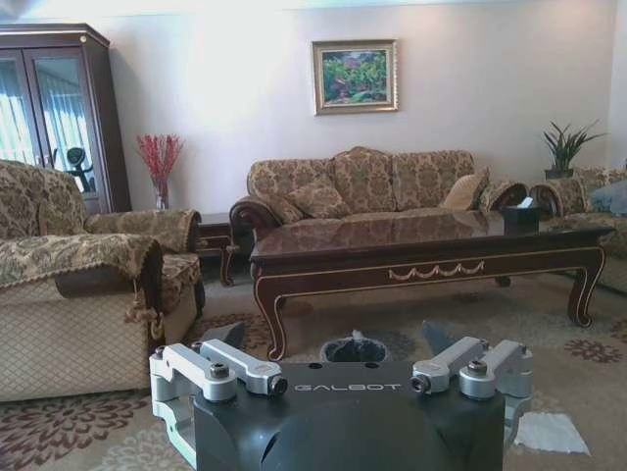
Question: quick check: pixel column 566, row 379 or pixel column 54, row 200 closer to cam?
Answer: pixel column 566, row 379

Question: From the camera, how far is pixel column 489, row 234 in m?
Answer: about 1.80 meters

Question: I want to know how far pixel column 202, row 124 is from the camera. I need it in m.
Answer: about 3.55 meters

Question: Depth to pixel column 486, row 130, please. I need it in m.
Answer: about 3.78 meters

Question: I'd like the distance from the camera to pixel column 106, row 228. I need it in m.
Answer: about 2.21 meters

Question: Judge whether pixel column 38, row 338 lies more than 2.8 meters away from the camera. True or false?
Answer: false

